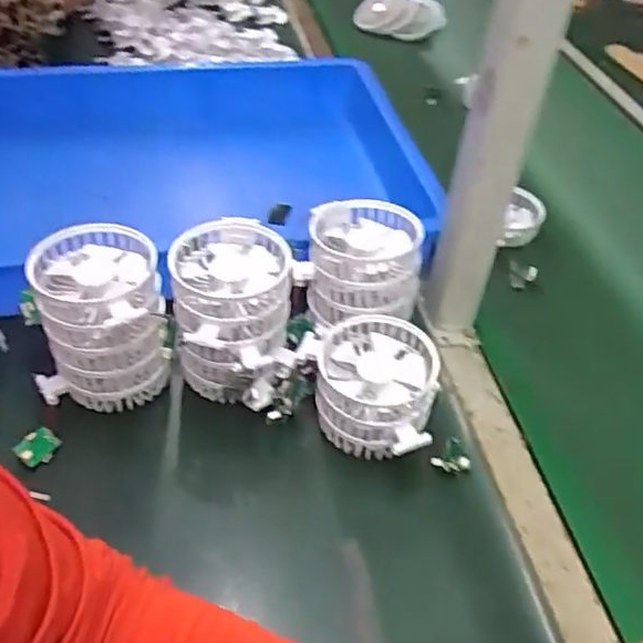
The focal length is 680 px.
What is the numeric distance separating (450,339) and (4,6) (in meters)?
0.81

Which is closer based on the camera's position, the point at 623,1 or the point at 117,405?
the point at 117,405

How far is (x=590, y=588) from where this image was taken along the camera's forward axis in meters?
0.48

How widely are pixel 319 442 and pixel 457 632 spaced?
6.83 inches

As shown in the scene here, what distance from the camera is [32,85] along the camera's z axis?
795 millimetres

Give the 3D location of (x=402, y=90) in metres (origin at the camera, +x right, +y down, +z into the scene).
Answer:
(0.126, -0.360, 1.062)

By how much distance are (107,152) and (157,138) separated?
63 millimetres

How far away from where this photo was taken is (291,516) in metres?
0.53

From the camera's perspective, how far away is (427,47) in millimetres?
1168

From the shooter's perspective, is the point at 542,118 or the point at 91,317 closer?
the point at 91,317

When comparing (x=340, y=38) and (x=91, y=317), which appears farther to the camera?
(x=340, y=38)

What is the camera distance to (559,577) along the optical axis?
481 millimetres

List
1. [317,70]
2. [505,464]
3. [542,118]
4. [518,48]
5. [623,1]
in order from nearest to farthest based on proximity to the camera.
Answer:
1. [518,48]
2. [505,464]
3. [317,70]
4. [542,118]
5. [623,1]

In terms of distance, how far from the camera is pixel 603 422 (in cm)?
61.8

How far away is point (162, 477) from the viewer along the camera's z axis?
1.764 ft

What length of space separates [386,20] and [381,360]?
0.82 meters

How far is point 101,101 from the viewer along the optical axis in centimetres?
80.7

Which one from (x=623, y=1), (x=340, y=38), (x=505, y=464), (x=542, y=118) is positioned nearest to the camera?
(x=505, y=464)

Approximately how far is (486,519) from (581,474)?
0.15m

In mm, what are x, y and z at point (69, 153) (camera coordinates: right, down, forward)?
(-307, -205, 829)

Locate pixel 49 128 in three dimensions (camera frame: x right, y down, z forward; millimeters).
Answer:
(-328, -232, 819)

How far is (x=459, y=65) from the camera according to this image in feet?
3.89

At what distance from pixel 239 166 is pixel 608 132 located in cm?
57.3
